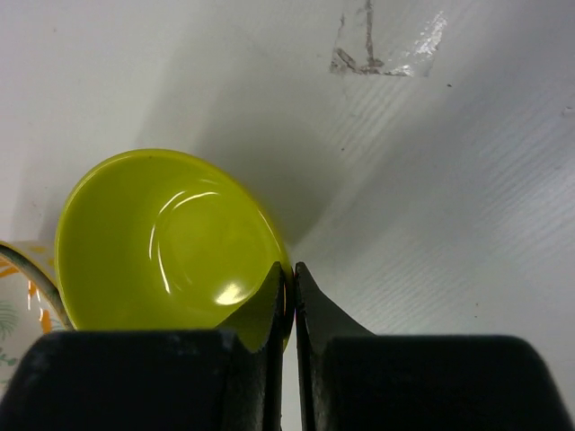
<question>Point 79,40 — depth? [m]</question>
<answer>around 0.209 metres</answer>
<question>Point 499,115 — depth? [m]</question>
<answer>around 0.146 metres</answer>
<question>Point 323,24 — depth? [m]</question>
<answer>around 0.158 metres</answer>
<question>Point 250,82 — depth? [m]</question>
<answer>around 0.180 metres</answer>
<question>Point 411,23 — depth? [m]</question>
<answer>around 0.146 metres</answer>
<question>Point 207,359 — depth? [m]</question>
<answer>around 0.033 metres</answer>
